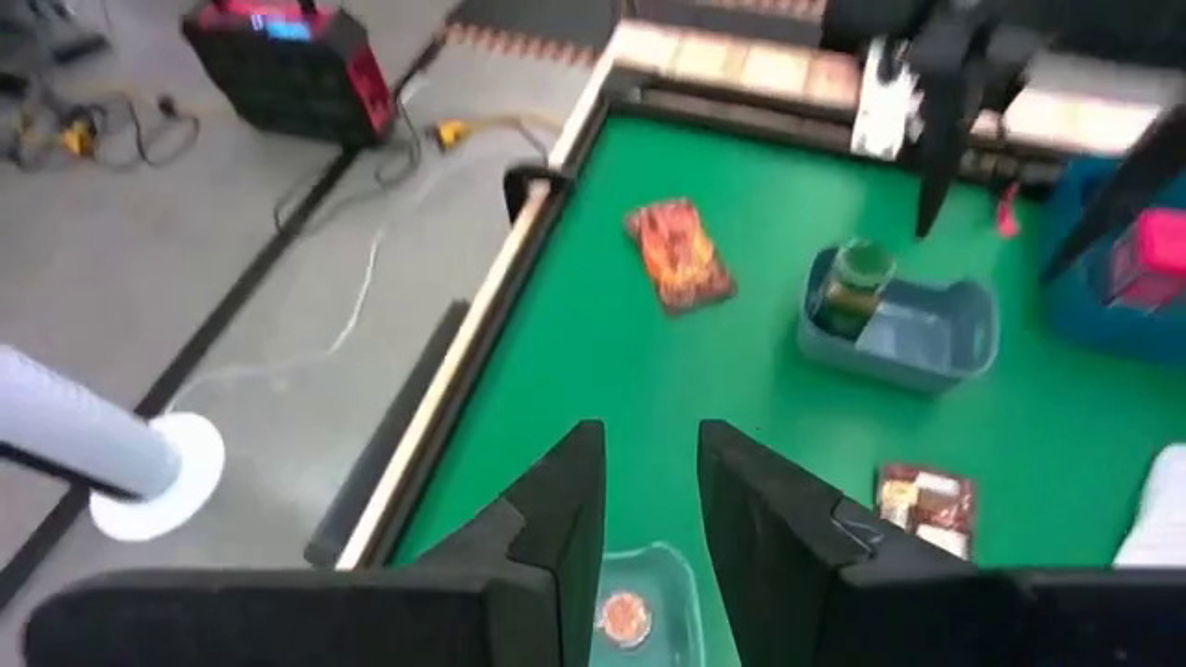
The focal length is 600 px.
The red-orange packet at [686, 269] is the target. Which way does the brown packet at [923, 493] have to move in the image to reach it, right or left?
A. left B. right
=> A
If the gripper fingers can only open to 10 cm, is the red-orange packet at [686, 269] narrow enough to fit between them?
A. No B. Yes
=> B
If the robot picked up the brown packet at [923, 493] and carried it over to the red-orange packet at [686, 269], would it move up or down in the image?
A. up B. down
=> A
